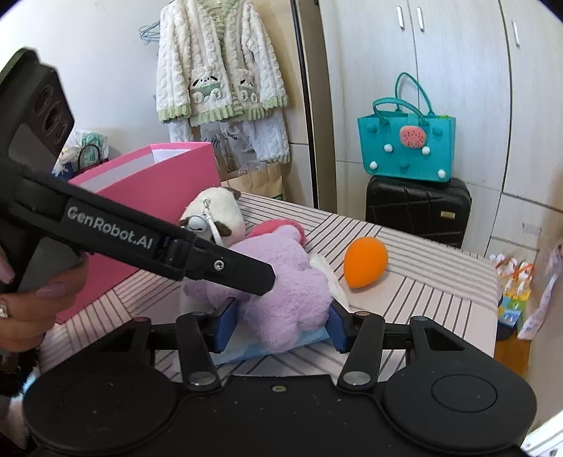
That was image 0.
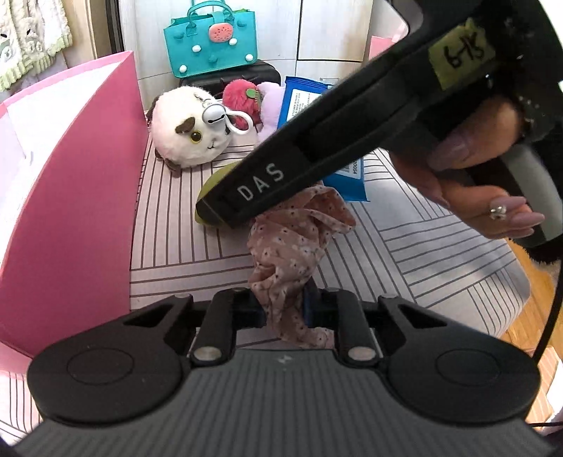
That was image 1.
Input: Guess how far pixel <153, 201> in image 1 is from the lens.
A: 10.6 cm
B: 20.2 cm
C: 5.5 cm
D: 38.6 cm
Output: B
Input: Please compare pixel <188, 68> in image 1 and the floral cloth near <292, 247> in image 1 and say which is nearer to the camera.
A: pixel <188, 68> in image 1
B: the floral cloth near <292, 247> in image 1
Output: B
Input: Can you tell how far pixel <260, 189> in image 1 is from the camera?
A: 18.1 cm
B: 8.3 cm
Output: B
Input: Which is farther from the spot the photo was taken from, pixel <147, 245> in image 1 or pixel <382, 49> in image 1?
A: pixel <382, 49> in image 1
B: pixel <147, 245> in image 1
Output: A
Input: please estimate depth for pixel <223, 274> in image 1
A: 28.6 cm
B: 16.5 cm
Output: B
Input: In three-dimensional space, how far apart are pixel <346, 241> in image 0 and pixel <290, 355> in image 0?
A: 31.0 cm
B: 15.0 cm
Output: B
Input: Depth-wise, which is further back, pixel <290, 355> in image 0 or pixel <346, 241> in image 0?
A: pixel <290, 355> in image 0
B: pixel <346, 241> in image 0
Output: B
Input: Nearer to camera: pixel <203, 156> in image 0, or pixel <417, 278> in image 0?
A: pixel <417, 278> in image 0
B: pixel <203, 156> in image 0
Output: A
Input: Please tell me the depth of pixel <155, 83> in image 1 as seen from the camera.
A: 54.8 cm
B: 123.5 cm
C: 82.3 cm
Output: C
